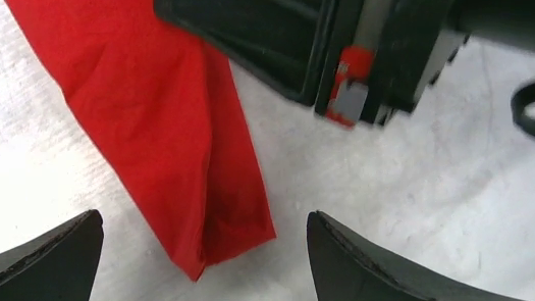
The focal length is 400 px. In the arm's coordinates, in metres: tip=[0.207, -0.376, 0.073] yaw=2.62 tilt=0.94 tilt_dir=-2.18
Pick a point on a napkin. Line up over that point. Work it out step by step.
Napkin: at (150, 91)
Spot straight below the gripper: (200, 214)
Gap right in the picture ~ -0.023 m
Gap up in the picture ~ 0.052 m
Picture right, in the arm's axes = (cos(yaw), sin(yaw)) = (cos(2.62), sin(2.62)) = (-0.867, 0.498)
Picture up, in the arm's axes = (-sin(yaw), cos(yaw)) = (-0.498, -0.867)
Move = gap right * picture right + gap up * picture up = -0.023 * (-0.867, 0.498) + 0.052 * (-0.498, -0.867) = (-0.006, -0.057) m
Goal = tip + move = (0.207, -0.376) + (-0.006, -0.057) = (0.201, -0.433) m
Length of the move = sqrt((-0.006)**2 + (-0.057)**2) = 0.057 m
Lined up to begin with (within 0.02 m)? 0.057 >= 0.02, so no
